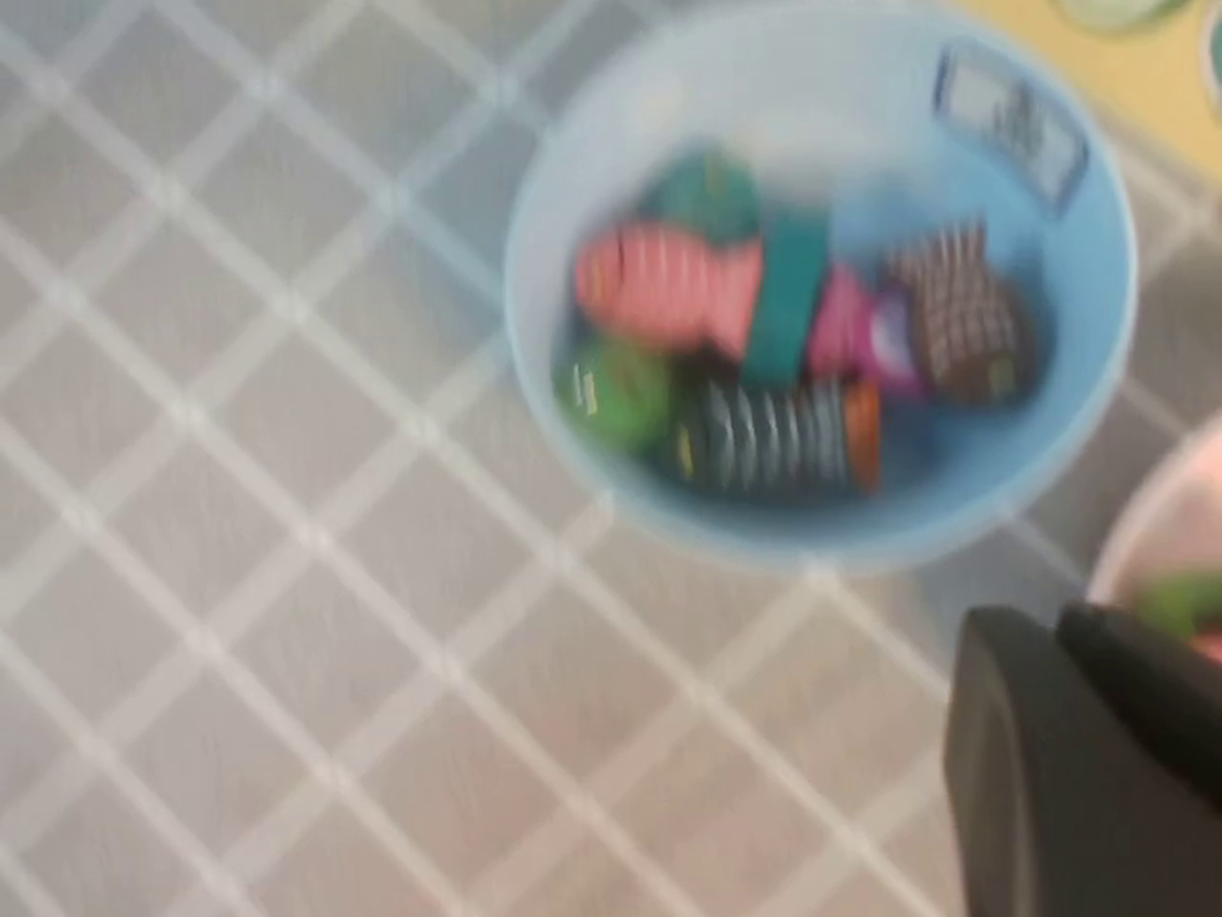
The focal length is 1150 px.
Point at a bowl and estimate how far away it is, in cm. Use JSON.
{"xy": [575, 213], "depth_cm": 24.8}
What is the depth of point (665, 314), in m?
0.245
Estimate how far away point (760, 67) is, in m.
0.248
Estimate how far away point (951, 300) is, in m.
0.245
